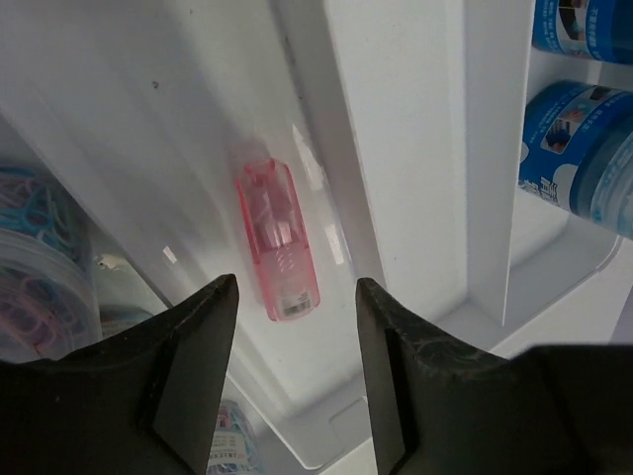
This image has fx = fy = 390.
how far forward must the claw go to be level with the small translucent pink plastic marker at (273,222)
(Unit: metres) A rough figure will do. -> about 0.02 m
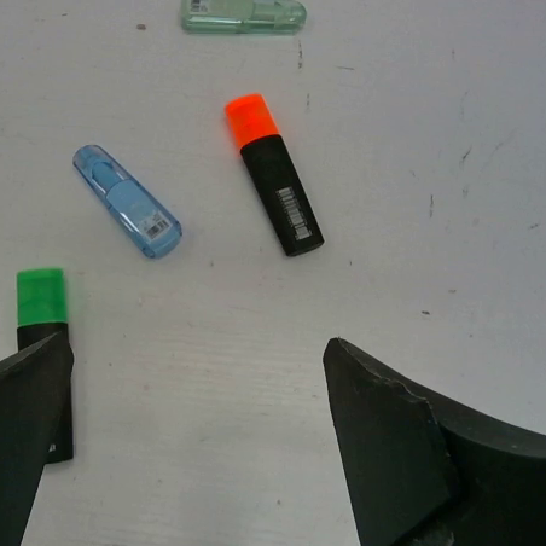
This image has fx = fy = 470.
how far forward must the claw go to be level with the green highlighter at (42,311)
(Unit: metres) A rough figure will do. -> about 0.07 m
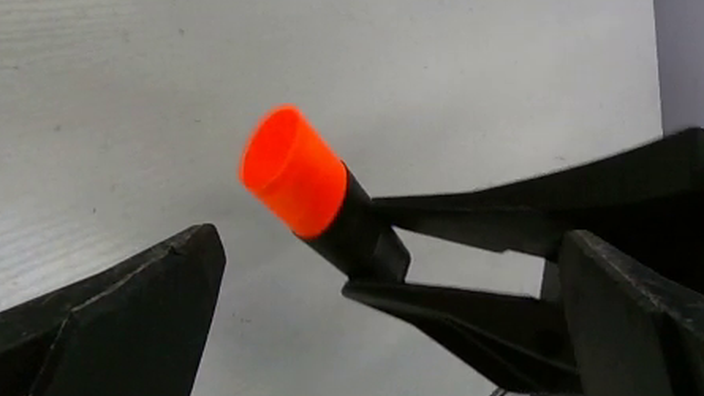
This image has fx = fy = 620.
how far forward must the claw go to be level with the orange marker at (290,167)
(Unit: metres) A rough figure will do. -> about 0.03 m
